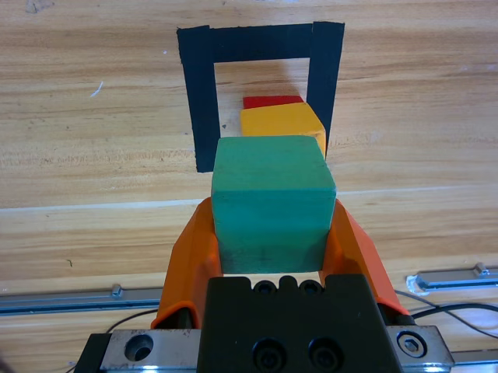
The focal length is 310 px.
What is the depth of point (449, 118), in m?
0.226
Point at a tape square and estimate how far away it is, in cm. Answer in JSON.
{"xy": [202, 93], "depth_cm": 20.7}
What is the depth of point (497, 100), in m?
0.220
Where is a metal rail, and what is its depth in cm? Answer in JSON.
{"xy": [452, 280], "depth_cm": 32.2}
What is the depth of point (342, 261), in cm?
10.0
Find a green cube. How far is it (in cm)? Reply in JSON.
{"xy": [271, 200], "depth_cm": 10.0}
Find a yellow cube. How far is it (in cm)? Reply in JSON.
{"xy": [280, 121], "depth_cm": 15.5}
